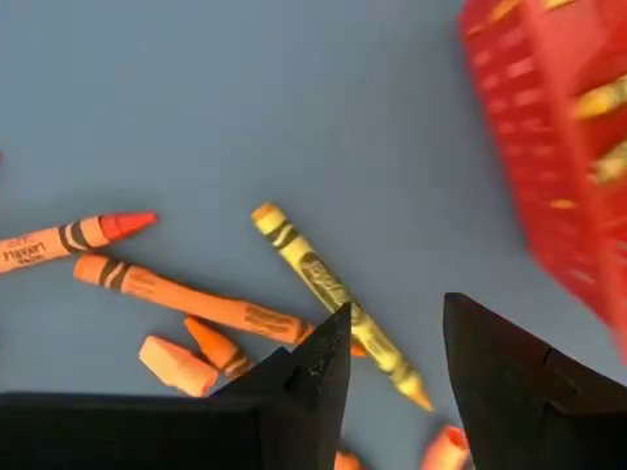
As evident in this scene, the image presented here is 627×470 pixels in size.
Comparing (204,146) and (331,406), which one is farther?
(204,146)

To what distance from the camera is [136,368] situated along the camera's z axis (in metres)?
0.14

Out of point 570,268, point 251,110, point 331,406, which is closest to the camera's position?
point 331,406

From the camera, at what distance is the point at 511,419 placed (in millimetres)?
65

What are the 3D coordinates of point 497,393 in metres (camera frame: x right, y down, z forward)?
(0.031, 0.027, 0.069)

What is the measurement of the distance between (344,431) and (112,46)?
0.479ft

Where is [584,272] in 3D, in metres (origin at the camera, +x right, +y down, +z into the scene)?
(0.070, 0.010, 0.103)

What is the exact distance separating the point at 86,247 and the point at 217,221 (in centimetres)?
3.8

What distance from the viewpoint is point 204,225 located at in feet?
0.45

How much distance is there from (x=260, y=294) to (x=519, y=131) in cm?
9.4

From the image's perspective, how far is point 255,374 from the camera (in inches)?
2.59

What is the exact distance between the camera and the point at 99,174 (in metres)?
0.13

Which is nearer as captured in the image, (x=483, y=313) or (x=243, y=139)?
(x=483, y=313)

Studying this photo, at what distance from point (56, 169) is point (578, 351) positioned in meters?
0.19

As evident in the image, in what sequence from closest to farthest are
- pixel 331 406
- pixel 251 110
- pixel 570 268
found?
pixel 331 406 → pixel 570 268 → pixel 251 110

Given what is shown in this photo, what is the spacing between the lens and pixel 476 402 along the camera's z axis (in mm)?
78

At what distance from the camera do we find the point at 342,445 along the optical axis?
15.3 centimetres

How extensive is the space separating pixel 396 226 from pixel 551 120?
0.06 meters

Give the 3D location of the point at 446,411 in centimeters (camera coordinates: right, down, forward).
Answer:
(5.0, 6.7, 15.5)

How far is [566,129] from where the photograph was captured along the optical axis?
0.288 feet

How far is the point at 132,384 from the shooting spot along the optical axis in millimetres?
143

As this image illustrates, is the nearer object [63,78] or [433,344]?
[63,78]

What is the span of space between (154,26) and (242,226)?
0.06m
